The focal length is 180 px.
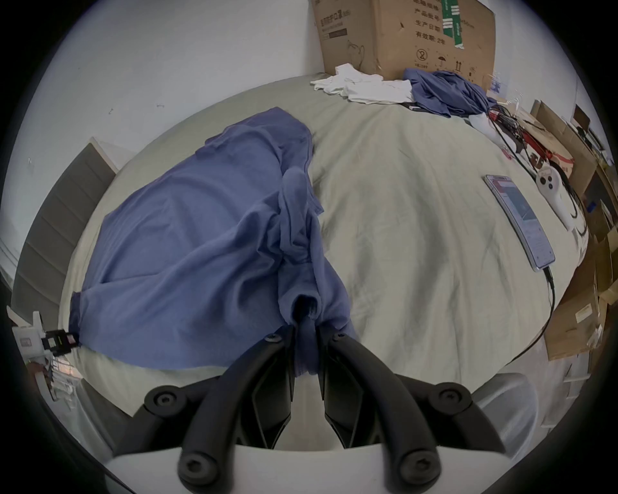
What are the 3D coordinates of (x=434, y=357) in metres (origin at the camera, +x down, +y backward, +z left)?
(0.079, -0.095, -0.089)

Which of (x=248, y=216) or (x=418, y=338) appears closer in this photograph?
(x=418, y=338)

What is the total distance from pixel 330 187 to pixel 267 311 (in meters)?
0.14

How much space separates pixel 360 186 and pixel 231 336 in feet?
0.62

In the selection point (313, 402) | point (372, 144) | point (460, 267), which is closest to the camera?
point (313, 402)

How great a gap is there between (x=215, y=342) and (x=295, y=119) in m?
0.36

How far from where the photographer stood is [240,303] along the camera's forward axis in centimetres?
13.8

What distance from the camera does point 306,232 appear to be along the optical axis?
5.34 inches

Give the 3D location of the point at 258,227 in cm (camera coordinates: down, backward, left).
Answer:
(-1.6, -14.6, 4.2)

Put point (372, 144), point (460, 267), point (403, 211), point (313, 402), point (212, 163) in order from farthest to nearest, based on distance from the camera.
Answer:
1. point (212, 163)
2. point (372, 144)
3. point (403, 211)
4. point (460, 267)
5. point (313, 402)

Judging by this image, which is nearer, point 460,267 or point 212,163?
point 460,267

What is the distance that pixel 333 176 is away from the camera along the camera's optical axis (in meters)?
0.20

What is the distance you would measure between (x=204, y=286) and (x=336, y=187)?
163 mm

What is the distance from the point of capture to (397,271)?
0.434 feet

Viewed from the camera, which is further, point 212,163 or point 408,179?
point 212,163

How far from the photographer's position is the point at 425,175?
17.8 centimetres

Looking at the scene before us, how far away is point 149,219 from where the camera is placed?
0.22 meters

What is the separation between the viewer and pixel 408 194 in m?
0.17

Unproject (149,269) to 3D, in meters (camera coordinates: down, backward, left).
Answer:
(0.027, -0.173, 0.203)

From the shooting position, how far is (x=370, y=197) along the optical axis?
17.3 centimetres

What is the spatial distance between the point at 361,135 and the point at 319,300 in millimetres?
248

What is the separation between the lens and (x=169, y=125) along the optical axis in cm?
70.8

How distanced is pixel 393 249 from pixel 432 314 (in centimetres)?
6.1
